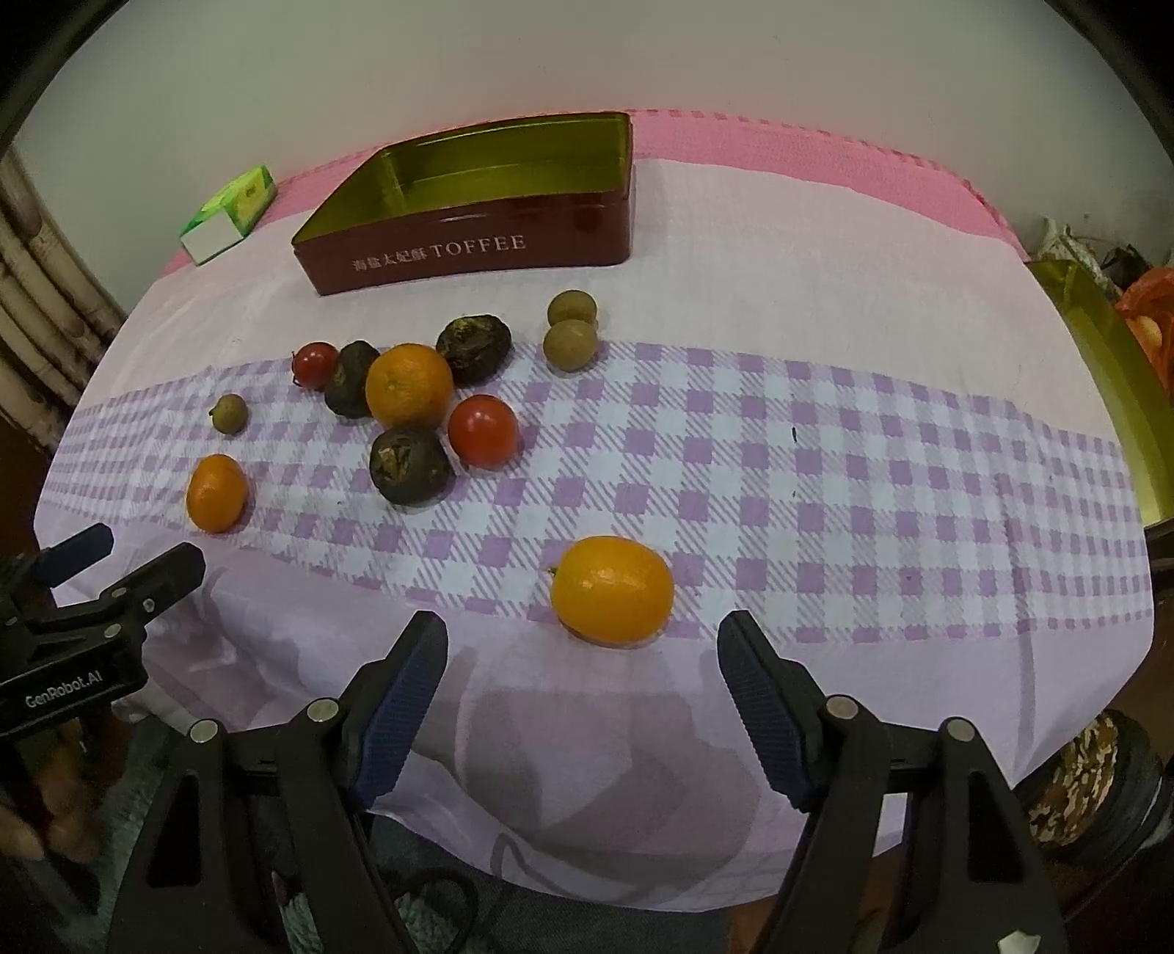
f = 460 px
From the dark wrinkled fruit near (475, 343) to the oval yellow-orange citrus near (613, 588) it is 13.3 centimeters.
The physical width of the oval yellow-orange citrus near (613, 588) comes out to 4.0 centimeters.
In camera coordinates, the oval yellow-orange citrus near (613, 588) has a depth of 14.3 centimeters.
